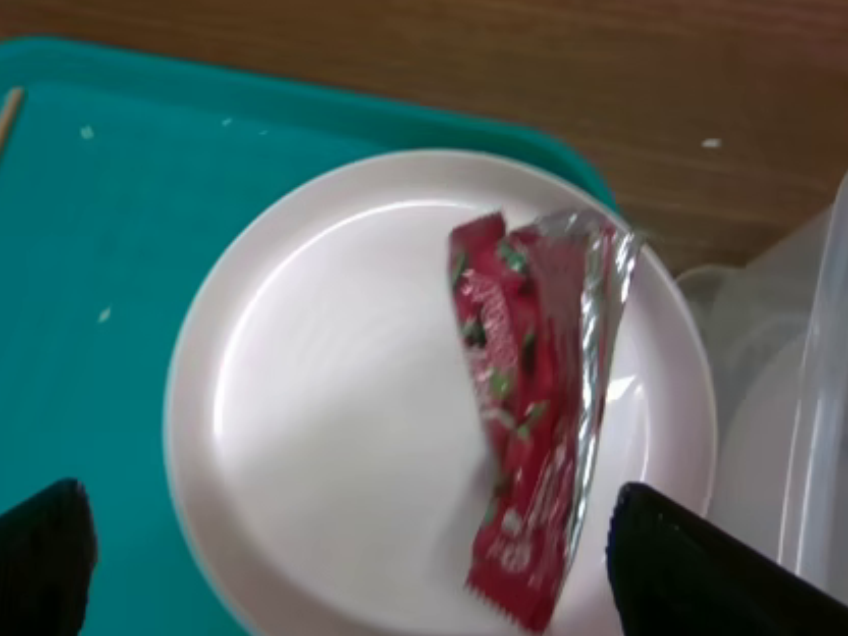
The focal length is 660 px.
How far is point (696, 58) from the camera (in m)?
0.288
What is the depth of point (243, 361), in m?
0.253
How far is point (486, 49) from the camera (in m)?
0.297
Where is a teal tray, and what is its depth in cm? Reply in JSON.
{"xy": [162, 145], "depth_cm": 29.2}
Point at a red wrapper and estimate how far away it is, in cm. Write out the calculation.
Pixel: (543, 276)
Endpoints: (474, 589), (548, 217)
Apparent size = √((548 − 474)² + (589 − 217)²) = 379 px
Actual size ≈ 13.1 cm
Depth = focal length × actual size / apparent size = 660 × 13.1 / 379 = 22.8 cm
